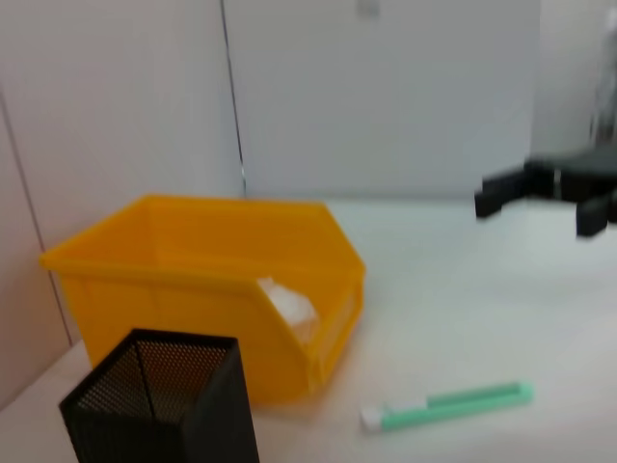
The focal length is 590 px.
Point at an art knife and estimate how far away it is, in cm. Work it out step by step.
Pixel: (447, 406)
Edges: (362, 422), (533, 392)
Size in the image = √((533 − 362)² + (422 − 392)²) = 174 px
True size ≈ 12.6 cm
Distance from the camera = focal length × true size / size in the image = 590 × 12.6 / 174 = 42.7 cm
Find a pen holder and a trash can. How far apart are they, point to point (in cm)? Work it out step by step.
Pen holder: at (165, 399), depth ≈ 37.5 cm
Trash can: at (202, 280), depth ≈ 39.5 cm
Offset across the image ≈ 7.7 cm
Depth offset = 39.5 − 37.5 = 2.0 cm
Straight-line distance = √(offset across the image² + depth offset²) = √(7.7² + 2.0²) = 8.0 cm
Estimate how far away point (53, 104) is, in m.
0.514
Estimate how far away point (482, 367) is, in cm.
46.3
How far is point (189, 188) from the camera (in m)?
0.727
